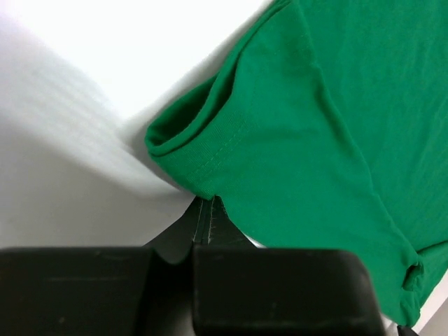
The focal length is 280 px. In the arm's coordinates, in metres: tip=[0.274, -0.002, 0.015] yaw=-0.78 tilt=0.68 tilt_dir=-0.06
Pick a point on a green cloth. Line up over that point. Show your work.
Green cloth: at (301, 140)
Where the gripper would land: (203, 196)
Gap right in the picture: about 0.069 m
Gap up in the picture: about 0.021 m
Picture right, in the arm's axes = (cos(yaw), sin(yaw)) = (cos(-0.78), sin(-0.78)) = (0.711, -0.703)
Picture up, in the arm's axes = (-sin(yaw), cos(yaw)) = (0.703, 0.711)
Move = gap right * picture right + gap up * picture up = 0.069 * (0.711, -0.703) + 0.021 * (0.703, 0.711) = (0.064, -0.034) m
New position = tip + move = (0.274, -0.002) + (0.064, -0.034) = (0.338, -0.036) m
Distance to move = sqrt(0.064^2 + (-0.034)^2) = 0.072 m
Lined up to begin with (within 0.02 m)? 0.072 >= 0.02, so no
